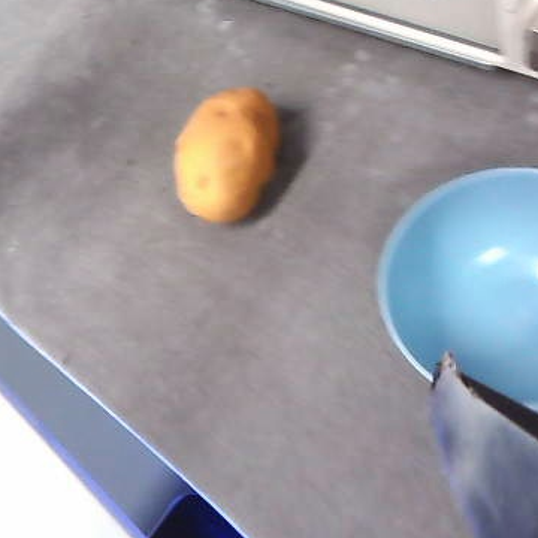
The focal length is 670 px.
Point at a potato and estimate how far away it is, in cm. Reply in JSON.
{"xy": [227, 156], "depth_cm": 42.3}
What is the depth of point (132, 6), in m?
0.605
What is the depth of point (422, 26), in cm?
41.9
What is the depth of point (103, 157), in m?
0.542
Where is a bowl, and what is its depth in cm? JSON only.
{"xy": [519, 283], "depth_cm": 36.9}
